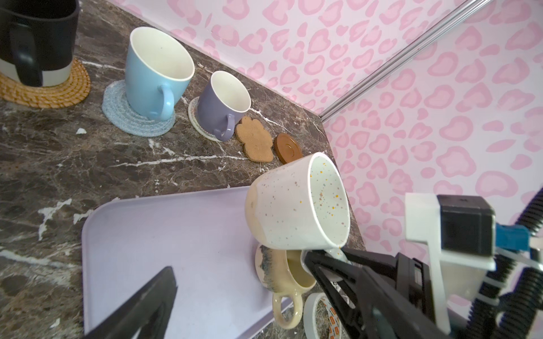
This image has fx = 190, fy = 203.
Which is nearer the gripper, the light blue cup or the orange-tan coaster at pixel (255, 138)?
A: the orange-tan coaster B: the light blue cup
B
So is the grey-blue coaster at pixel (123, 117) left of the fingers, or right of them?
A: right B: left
B
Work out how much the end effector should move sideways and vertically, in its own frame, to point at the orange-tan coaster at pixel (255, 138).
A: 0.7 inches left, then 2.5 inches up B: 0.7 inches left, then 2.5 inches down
B
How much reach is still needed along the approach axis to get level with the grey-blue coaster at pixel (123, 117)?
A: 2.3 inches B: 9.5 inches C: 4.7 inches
B
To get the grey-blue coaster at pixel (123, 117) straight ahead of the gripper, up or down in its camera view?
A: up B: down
A
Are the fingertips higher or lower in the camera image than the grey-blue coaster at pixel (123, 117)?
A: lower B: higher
A
